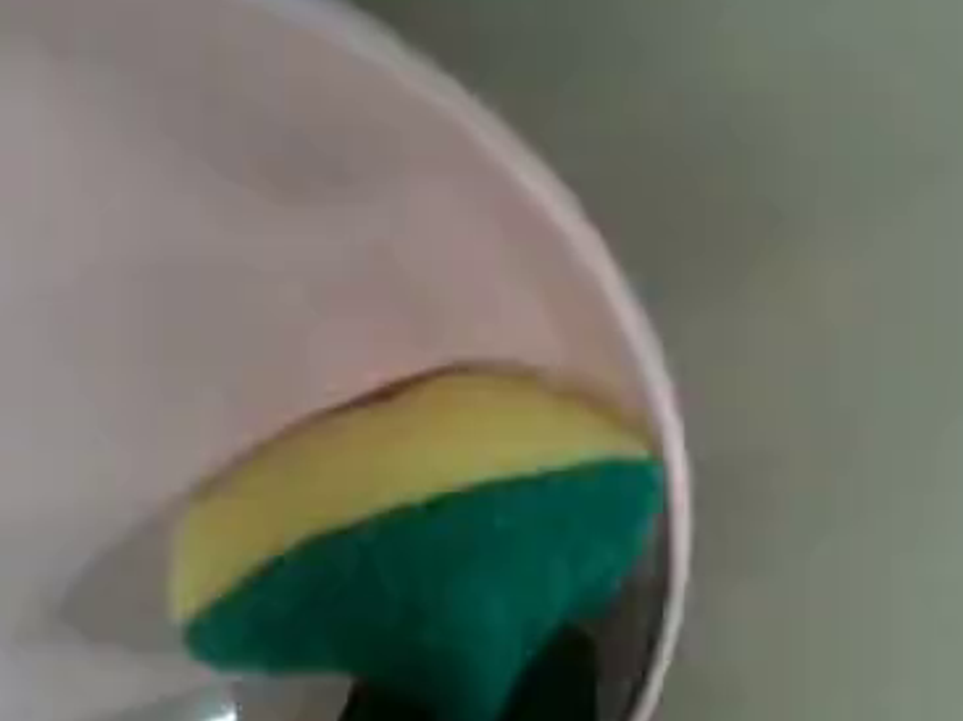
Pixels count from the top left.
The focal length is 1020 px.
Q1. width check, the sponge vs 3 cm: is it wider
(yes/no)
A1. Yes.

